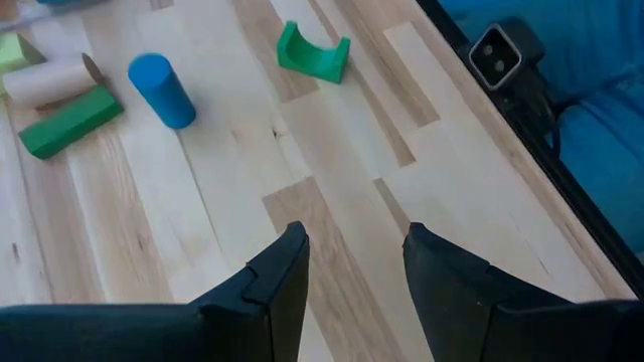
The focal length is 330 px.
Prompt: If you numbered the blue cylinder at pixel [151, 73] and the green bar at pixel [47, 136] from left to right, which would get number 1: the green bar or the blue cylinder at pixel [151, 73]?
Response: the green bar

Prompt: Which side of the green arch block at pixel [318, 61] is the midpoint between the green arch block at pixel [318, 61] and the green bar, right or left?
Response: left

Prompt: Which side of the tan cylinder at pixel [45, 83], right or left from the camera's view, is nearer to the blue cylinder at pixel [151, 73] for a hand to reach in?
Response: right

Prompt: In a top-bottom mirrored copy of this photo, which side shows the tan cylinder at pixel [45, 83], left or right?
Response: left

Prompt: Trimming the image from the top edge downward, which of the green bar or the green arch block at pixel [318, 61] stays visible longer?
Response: the green bar

